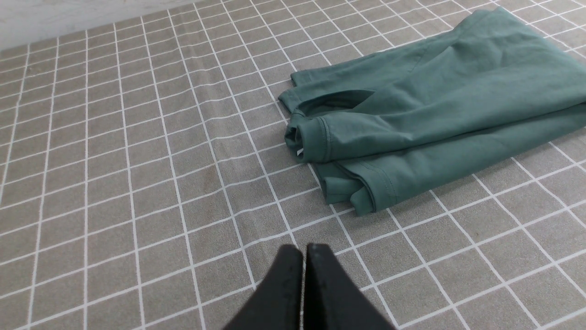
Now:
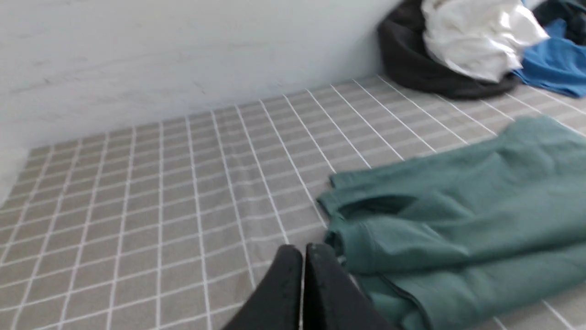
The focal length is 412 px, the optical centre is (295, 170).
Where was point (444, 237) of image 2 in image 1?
[393, 126]
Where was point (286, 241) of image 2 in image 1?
[250, 138]
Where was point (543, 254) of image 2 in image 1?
[481, 137]
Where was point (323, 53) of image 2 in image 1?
out of view
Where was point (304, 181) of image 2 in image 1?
[266, 81]
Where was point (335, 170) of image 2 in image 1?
[296, 69]
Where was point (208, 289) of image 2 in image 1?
[177, 184]
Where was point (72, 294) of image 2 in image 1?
[46, 196]
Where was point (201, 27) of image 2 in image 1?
out of view
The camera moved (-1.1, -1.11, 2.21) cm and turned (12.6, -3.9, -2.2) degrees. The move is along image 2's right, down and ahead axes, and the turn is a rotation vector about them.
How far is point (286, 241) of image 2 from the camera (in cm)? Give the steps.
In image 1: (250, 138)
Lens distortion: small
Without the rotation = (250, 138) rotated by (-12.6, 3.9, 2.2) degrees = (278, 228)
Parallax in y = 228 - 241 = -13 px
Pixels from centre = 228 - 170 = 58 px
Depth = (focal length · move down - pixels from centre · move ahead) / parallax = (412 · (-1.11) - 58 · 2.21) / (-13) = (-457.32 - 128.18) / (-13) = -585.5 / (-13) = 45.0 cm
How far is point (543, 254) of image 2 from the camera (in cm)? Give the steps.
In image 1: (481, 137)
Lens distortion: small
Without the rotation = (481, 137) rotated by (-12.6, 3.9, 2.2) degrees = (517, 237)
Parallax in x = 517 - 543 = -26 px
Pixels from centre = 517 - 295 = 222 px
Depth = (focal length · move right - pixels from centre · move ahead) / parallax = (412 · (-1.1) - 222 · 2.21) / (-26) = (-453.2 - 490.62) / (-26) = -943.82 / (-26) = 36.3 cm
